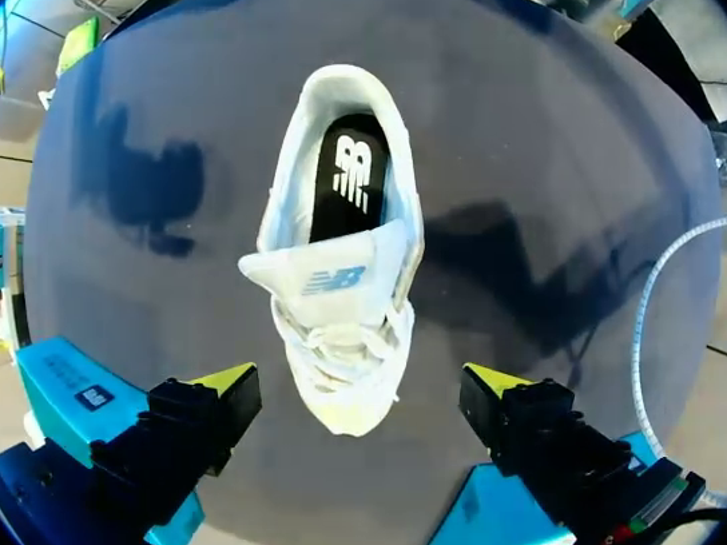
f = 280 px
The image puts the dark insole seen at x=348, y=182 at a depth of 20.8 cm.
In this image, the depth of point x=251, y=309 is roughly 26.7 cm.
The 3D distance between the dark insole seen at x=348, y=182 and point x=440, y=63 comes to 17.8 cm.
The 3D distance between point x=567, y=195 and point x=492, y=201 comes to 9.5 cm.
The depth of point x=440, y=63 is 22.9 cm.
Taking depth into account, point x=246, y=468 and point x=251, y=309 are 23.5 cm apart.
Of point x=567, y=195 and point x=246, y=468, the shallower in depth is point x=567, y=195.
